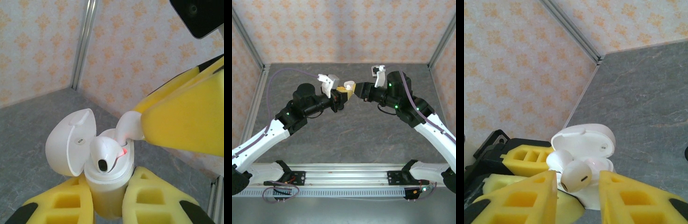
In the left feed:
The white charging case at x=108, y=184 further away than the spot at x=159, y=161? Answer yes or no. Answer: no
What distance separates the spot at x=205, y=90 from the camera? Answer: 71 millimetres
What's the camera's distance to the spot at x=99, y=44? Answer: 774 millimetres
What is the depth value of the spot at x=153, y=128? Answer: 81 millimetres
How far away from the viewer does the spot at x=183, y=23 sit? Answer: 589 millimetres
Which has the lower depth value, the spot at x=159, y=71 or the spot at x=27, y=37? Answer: the spot at x=27, y=37
